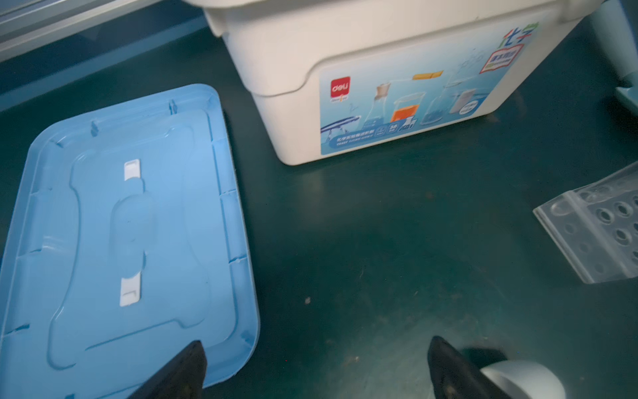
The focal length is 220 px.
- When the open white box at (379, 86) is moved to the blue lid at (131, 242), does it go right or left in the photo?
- Left.
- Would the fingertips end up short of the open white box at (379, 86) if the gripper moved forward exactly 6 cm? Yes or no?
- Yes.
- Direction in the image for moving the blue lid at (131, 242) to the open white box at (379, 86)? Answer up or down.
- Up.
